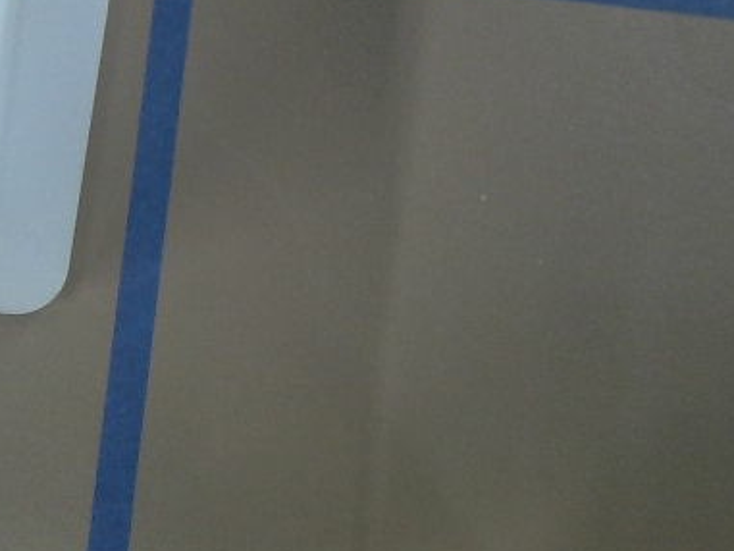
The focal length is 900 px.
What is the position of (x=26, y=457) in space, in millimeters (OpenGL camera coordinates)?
(-85, -45, -214)

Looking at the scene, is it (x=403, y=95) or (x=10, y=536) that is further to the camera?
(x=403, y=95)

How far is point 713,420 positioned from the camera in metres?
0.24

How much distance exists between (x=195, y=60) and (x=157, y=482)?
0.11 metres

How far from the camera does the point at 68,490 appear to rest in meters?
0.21

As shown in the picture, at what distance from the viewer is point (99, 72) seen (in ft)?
0.76

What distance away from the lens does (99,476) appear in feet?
0.70

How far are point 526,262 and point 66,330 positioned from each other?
11.9 cm

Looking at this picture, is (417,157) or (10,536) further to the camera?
(417,157)

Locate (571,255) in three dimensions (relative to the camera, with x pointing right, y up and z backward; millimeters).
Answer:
(52, 5, -240)

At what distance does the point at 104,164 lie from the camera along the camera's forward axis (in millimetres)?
229

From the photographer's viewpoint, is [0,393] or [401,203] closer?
[0,393]

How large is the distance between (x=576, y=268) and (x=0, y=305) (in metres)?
0.14

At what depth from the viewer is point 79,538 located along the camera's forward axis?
0.21m

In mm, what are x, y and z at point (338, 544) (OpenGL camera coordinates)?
(-7, -67, -220)

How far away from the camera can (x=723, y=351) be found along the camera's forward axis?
0.790 ft

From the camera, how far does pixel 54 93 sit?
173mm

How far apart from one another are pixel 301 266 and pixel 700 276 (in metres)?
0.10

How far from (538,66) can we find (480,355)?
7.8 centimetres

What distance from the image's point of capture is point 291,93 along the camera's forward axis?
0.781ft

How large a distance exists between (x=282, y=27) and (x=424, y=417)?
0.355 ft
